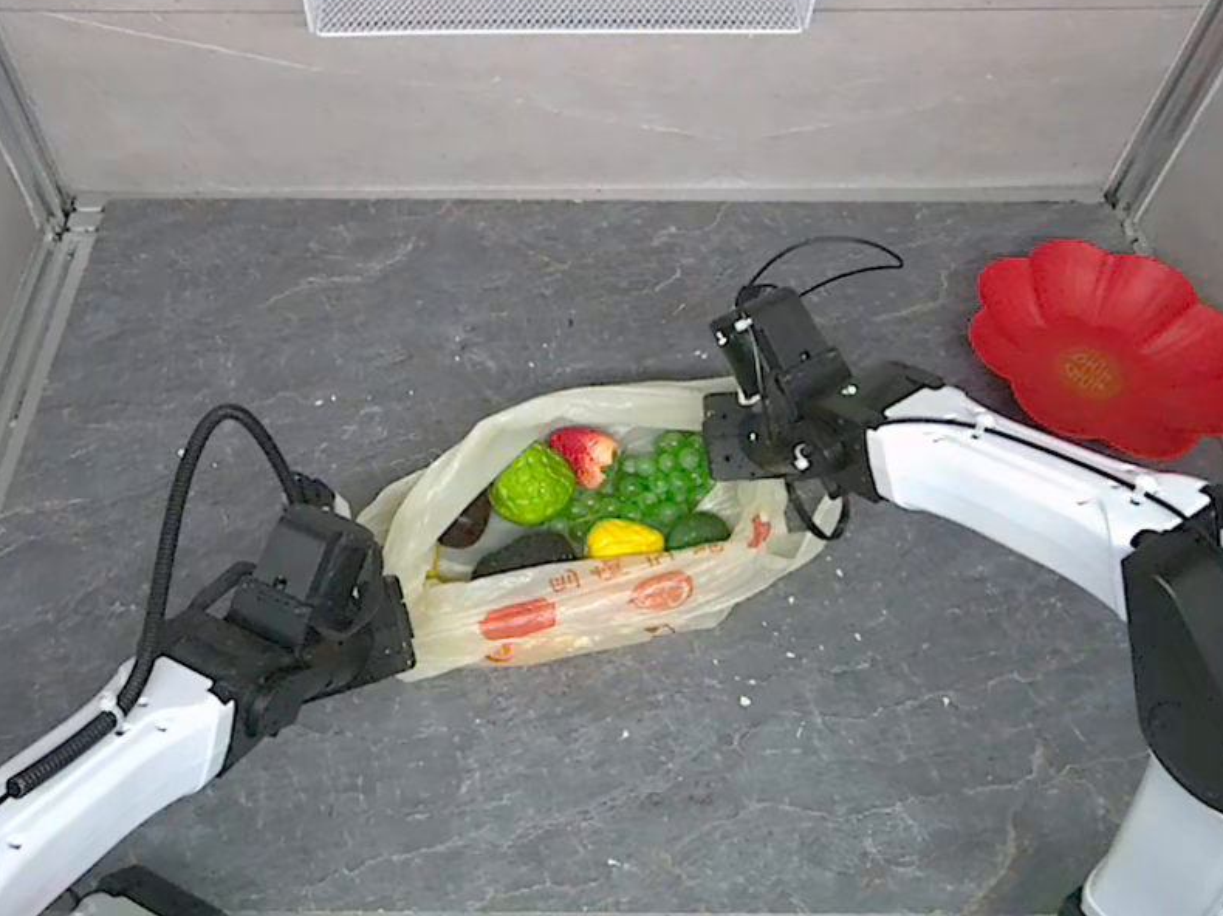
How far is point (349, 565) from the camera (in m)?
0.697
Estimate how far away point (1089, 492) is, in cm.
54.4
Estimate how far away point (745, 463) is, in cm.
84.9
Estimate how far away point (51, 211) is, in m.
1.248
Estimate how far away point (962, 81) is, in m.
1.152
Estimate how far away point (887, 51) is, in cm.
112.2
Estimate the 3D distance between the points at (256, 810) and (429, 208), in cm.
62.1
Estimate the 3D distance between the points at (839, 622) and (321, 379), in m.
0.519
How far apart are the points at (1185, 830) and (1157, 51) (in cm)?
81.8
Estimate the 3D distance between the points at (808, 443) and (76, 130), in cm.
87.8
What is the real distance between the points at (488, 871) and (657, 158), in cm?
71.9
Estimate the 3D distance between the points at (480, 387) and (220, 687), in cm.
51.3
